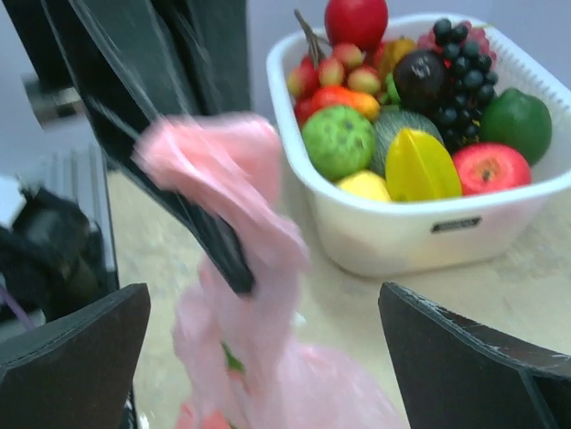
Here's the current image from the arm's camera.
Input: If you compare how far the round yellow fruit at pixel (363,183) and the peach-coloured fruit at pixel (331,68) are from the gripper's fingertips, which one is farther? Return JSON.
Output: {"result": "peach-coloured fruit"}
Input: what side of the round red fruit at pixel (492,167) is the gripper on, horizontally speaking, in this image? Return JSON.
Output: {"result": "left"}
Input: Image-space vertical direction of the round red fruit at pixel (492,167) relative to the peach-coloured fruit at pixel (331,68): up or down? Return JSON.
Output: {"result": "down"}
